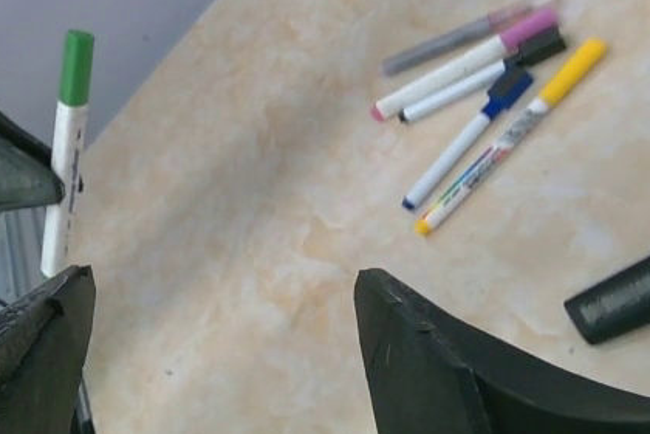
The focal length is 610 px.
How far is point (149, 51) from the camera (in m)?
0.71
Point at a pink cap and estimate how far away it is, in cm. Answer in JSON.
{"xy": [545, 17], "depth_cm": 35.2}
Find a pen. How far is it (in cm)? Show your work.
Location: (590, 51)
Opposite edges: (418, 233), (601, 41)
Apparent span = √((601 − 418)² + (233 − 41)²) = 265 px
Actual span ≈ 14.2 cm
Depth = focal length × actual span / apparent span = 610 × 14.2 / 265 = 32.7 cm
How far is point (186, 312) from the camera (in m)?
0.47
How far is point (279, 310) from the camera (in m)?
0.41
